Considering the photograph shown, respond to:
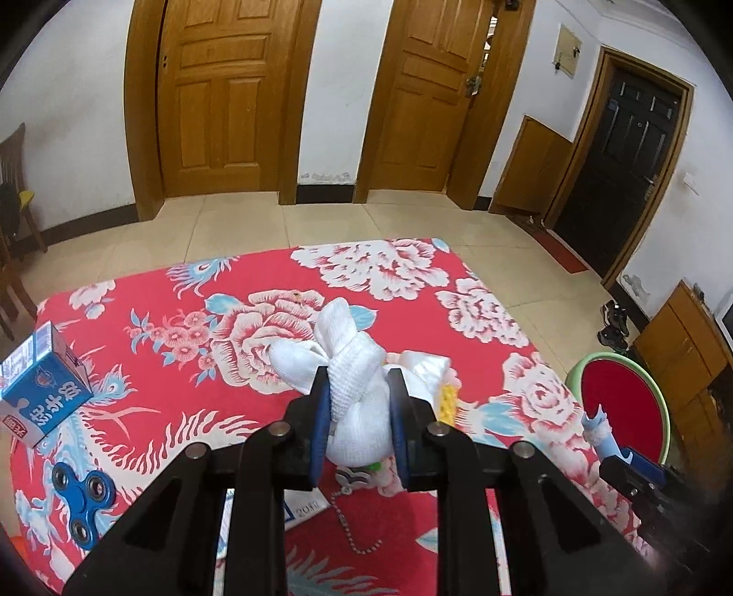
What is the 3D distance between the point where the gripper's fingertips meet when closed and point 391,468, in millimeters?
85

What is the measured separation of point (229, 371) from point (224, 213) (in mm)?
1468

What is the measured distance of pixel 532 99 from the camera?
1.354 metres

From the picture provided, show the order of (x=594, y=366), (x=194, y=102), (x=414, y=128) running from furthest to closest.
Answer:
(x=414, y=128)
(x=194, y=102)
(x=594, y=366)

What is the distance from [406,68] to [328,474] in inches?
76.67

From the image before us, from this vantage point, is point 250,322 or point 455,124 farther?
point 455,124

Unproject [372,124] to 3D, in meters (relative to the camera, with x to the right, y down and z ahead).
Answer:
(0.051, -0.989, 1.339)

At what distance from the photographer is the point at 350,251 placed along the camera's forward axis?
329 millimetres

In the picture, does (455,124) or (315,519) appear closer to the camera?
(315,519)

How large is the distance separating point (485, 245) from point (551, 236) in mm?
1061

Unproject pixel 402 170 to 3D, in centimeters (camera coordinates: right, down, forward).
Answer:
(28.4, -96.0, 186.2)

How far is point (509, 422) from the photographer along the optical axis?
7.80 inches

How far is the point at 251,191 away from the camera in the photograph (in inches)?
62.54

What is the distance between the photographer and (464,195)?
1.950m

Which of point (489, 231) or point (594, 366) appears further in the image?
point (489, 231)

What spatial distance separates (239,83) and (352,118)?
2.254ft

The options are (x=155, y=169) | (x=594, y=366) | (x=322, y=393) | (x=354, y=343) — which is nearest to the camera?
(x=322, y=393)

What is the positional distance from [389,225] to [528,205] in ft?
4.864

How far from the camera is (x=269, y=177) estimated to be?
1545mm

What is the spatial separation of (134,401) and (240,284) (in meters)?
0.153

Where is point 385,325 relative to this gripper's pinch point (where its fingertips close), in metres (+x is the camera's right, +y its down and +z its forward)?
(0.020, -0.015, 0.126)

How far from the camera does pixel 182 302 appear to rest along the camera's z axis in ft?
0.761

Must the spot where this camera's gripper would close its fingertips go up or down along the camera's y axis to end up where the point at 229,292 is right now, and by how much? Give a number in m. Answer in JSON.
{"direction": "up", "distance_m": 0.045}

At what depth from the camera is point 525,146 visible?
1.632 meters

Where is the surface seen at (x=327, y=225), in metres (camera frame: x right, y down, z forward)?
(-0.186, -0.410, 1.436)

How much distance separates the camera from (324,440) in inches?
3.36

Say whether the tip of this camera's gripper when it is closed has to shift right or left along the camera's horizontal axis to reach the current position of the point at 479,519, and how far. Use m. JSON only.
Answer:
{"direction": "right", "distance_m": 0.025}
